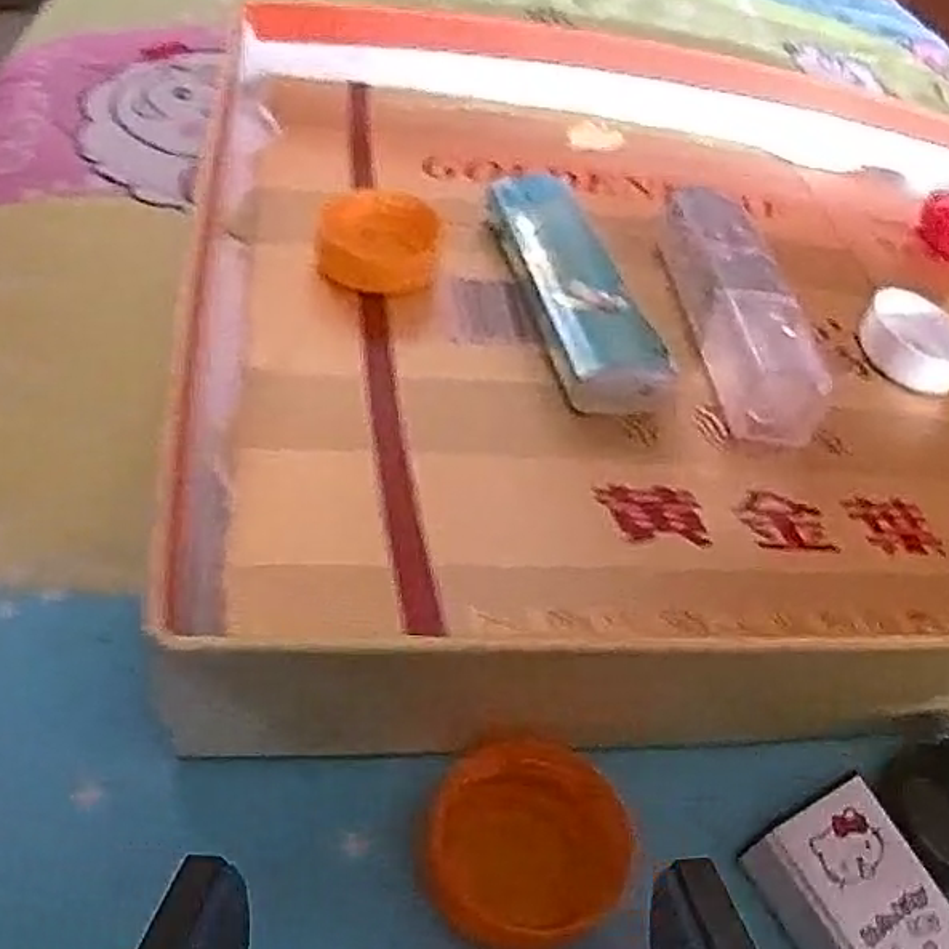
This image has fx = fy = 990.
If the camera turned toward the white cap at x=919, y=341 and badly overshot, from which edge of the view would the white cap at x=919, y=341 leave, left or right? Left
Which way should the camera pan to push the shallow cardboard box at x=796, y=674 out of the frame as quickly as possible: left or right? Left
With 12 o'clock as straight ahead, which is closer to the direction of the white cap at x=919, y=341 for a viewer at the camera looking where it looks: 3 o'clock or 9 o'clock? 3 o'clock
A robot must reject the incorrect claim about distance to the camera. Which does it reject: the big orange cap at x=527, y=842 is nearer or the white cap at x=919, y=341 is nearer? The white cap is nearer
To slide the shallow cardboard box at x=796, y=674 away from the centre of the photo, which side of it should you push on, right or left? Left
